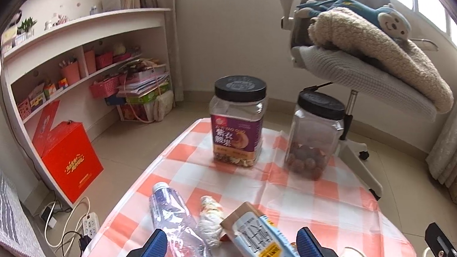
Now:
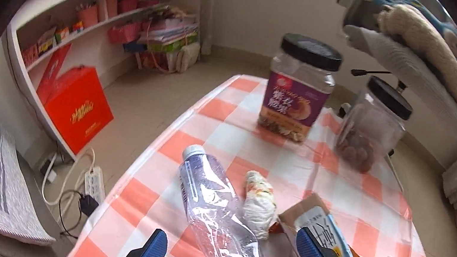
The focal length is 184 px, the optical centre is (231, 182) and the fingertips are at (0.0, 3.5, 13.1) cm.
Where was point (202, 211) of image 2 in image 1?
[166, 229]
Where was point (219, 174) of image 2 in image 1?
[177, 200]
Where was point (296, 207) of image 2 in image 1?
[232, 215]
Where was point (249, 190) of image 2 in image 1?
[202, 210]
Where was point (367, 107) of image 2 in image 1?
[298, 121]
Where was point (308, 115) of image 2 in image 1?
[247, 143]
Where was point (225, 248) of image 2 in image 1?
[187, 256]
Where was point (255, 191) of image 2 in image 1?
[206, 210]
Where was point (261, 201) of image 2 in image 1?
[210, 216]
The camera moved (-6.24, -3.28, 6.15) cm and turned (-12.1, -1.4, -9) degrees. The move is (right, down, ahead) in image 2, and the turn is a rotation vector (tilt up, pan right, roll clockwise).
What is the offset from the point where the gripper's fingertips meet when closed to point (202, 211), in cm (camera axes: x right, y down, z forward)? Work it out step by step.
Match in image 1: (166, 229)
Lens distortion: too large to triangulate
Depth ≈ 18.5 cm
Right of the camera = (x - centre x) × depth / focal length = (202 - 231) × 18.5 / 184 = -2.9 cm
Down from the camera = (y - centre y) × depth / focal length = (211 - 182) × 18.5 / 184 = 2.9 cm
Offset = (right, down, depth) - fingertips = (-2.9, 2.9, 18.5) - (0.0, 3.5, 13.1) = (-2.9, -0.6, 5.4) cm
Is that point where the fingertips would close? no
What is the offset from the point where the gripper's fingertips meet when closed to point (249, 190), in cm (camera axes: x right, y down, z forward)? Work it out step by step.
Match in image 1: (202, 210)
Lens distortion: small
Corrected for the turn = (202, 210) rotated by (12.1, 1.4, 9) degrees = (206, 167)
Disparity in x = 206 - 249 = -43 px
Pixels from centre = 206 - 231 = -25 px
Depth = (focal length × move right - pixels from centre × move ahead) / disparity = (184 × (-6.24) - (-25) × 6.15) / (-43) = (-1148.16 - (-153.75)) / (-43) = -994.41 / (-43) = 23.1 cm
Right of the camera = (x - centre x) × depth / focal length = (249 - 231) × 23.1 / 184 = 2.3 cm
Down from the camera = (y - centre y) × depth / focal length = (190 - 182) × 23.1 / 184 = 1.0 cm
Offset = (right, down, depth) - fingertips = (2.3, 1.0, 23.1) - (0.0, 3.5, 13.1) = (2.3, -2.5, 10.0) cm
Is that point where the fingertips would close? no
